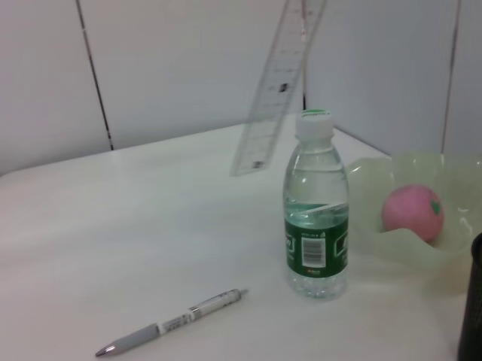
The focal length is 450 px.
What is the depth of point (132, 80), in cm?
85.9
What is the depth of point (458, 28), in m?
0.55
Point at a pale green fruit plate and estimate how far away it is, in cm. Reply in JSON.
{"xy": [369, 181], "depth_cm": 58.2}
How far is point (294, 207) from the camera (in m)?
0.40
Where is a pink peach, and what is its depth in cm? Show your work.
Pixel: (410, 213)
Edges: (386, 202), (442, 219)
Size in pixels = sqrt((442 - 386)^2 + (219 - 202)^2) = 59 px
Physical size ≈ 6.0 cm
Depth = focal length * physical size / size in pixels = 450 * 6.0 / 59 = 45.8 cm
